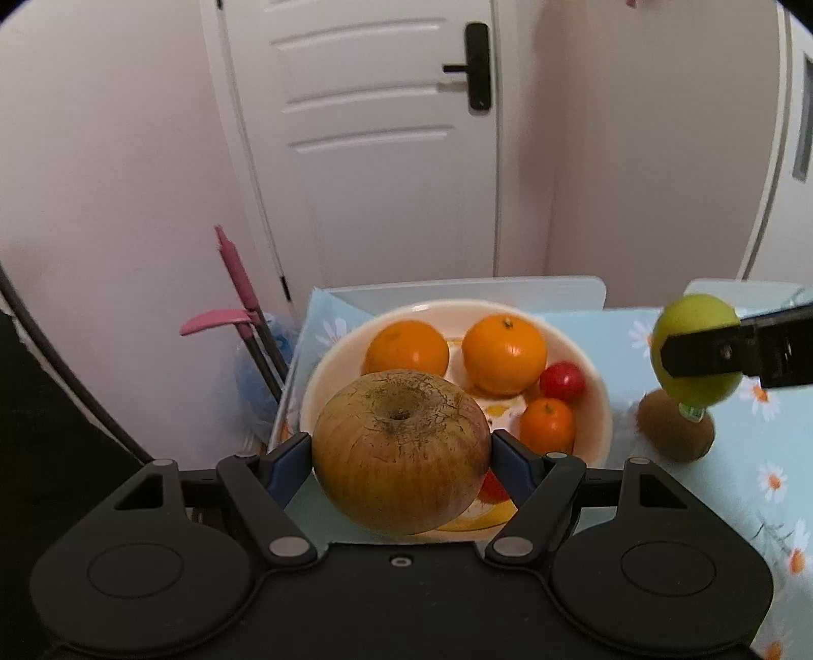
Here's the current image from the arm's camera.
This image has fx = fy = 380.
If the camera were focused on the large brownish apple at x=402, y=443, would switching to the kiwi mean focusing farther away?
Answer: Yes.
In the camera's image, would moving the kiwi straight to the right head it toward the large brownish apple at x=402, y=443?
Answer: No.
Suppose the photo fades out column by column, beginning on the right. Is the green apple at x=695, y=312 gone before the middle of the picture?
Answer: Yes.
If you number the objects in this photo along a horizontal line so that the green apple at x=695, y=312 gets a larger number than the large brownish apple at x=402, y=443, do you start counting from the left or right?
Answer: Left.
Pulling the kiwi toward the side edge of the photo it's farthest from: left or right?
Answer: Left.
